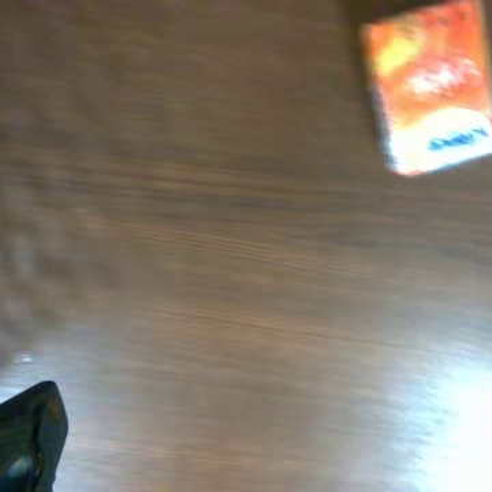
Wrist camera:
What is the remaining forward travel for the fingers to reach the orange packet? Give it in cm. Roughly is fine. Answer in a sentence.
The orange packet is 16 centimetres ahead.
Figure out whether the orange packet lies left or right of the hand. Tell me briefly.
Easy: right.
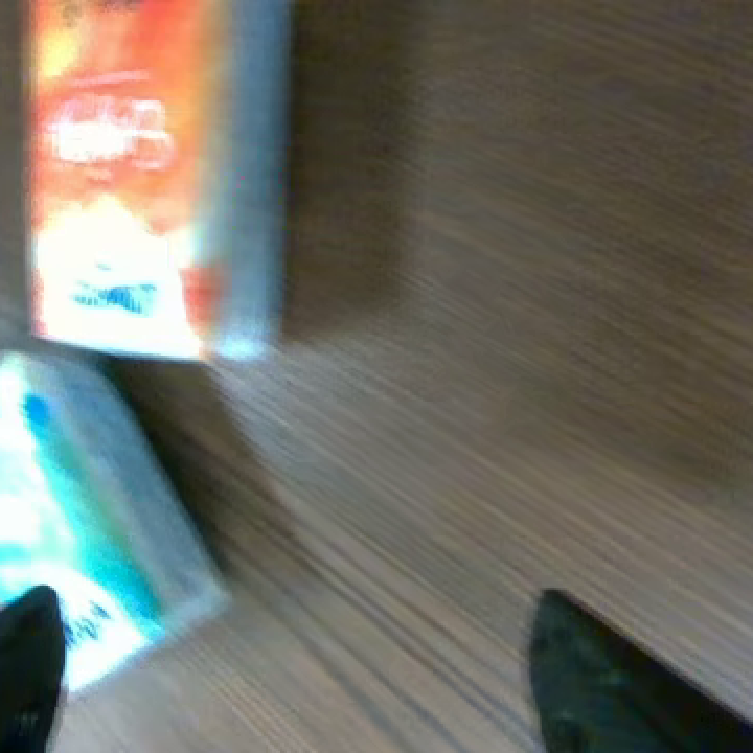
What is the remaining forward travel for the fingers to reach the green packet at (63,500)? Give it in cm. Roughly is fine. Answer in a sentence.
The green packet at (63,500) is 5 centimetres ahead.
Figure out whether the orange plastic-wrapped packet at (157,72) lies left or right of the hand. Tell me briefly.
Easy: left.
